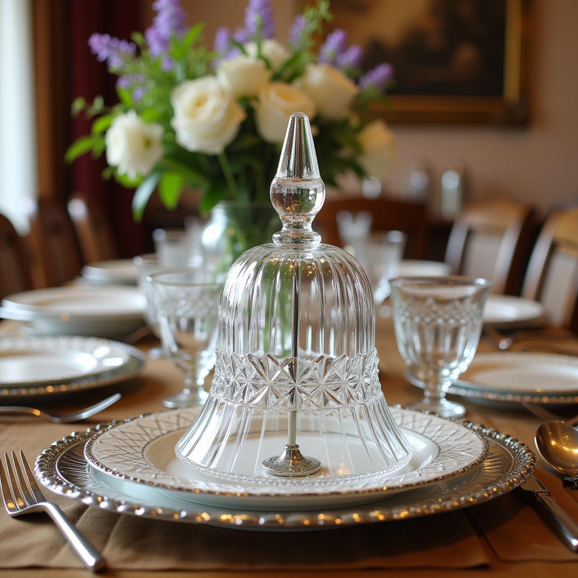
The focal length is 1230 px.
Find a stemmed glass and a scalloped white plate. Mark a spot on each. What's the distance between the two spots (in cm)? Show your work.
Stemmed glass: pixel (438, 332), depth ≈ 107.8 cm
Scalloped white plate: pixel (185, 483), depth ≈ 76.5 cm
Difference in the image plane ≈ 21.2 cm
Depth difference = 107.8 - 76.5 = 31.3 cm
Total distance = sqrt(difference in the image plane^2 + depth difference^2) = sqrt(21.2^2 + 31.3^2) = 37.8 cm
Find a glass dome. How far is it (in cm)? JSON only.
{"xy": [297, 355], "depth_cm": 84.6}
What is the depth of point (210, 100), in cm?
130.9
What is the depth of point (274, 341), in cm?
85.2
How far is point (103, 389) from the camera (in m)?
1.144
